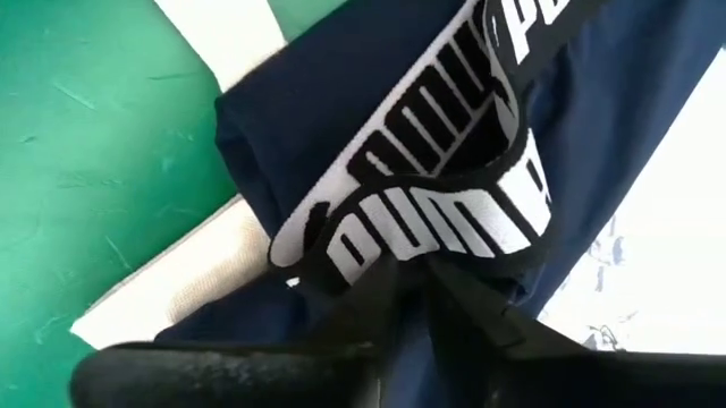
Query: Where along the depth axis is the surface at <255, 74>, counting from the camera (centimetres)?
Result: I'd estimate 10.8 cm.
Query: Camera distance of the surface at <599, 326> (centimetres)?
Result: I'd estimate 22.0 cm.
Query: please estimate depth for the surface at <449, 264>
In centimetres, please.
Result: Its depth is about 9.7 cm.
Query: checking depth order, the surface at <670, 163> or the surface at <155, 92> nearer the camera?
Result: The surface at <155, 92> is closer to the camera.
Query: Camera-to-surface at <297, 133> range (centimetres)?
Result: Somewhere near 10.9 cm.
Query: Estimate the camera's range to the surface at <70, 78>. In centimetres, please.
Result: Somewhere near 9.8 cm.
